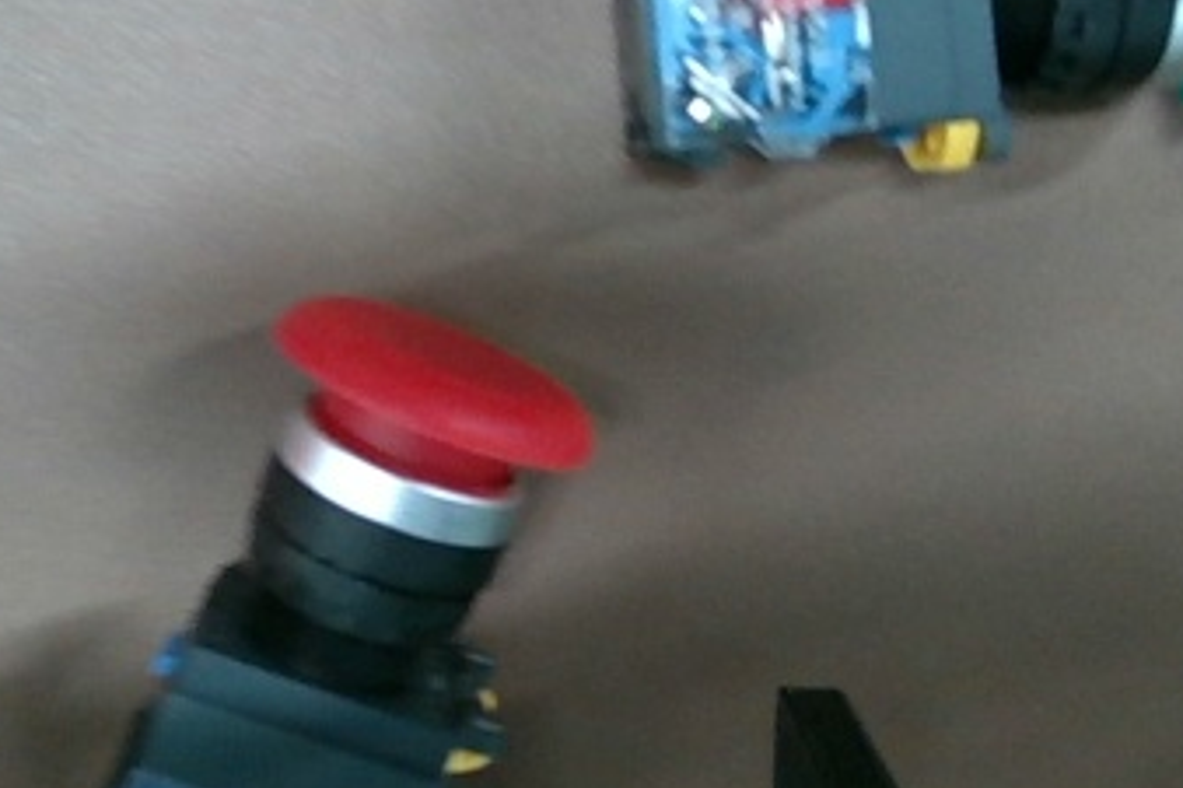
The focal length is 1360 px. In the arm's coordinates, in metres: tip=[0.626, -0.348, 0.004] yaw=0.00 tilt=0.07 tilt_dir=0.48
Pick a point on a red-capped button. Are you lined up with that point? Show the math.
Red-capped button: at (418, 397)
Going straight down, the gripper lands at: (377, 717)
Gap right in the image ≈ 0.005 m
Gap up in the image ≈ 0.043 m
Image right, in the arm's axes = (cos(yaw), sin(yaw)) = (cos(0.00), sin(0.00)) = (1.000, 0.000)
Image up, in the arm's axes = (-sin(yaw), cos(yaw)) = (0.000, 1.000)
Move = gap right × image right + gap up × image up = 0.005 × (1.000, 0.000) + 0.043 × (0.000, 1.000) = (0.005, 0.043) m
New position = tip + move = (0.626, -0.348) + (0.005, 0.043) = (0.631, -0.305) m
Distance to move = √(0.005² + 0.043²) = 0.043 m
Lined up (within 0.02 m)? 0.043 ≥ 0.02, so no
